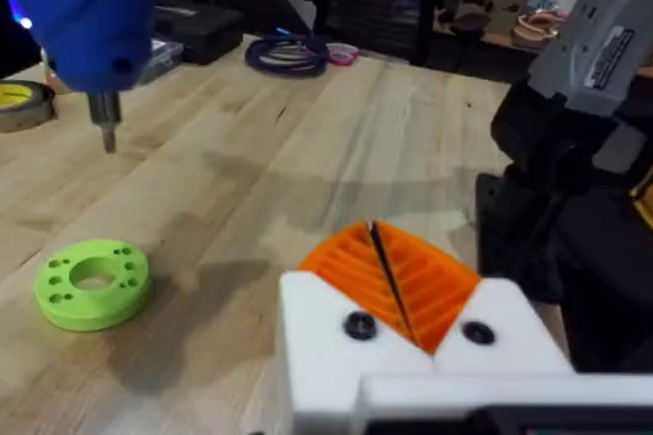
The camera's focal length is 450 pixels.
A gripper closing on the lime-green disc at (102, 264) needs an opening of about 8.5 centimetres.
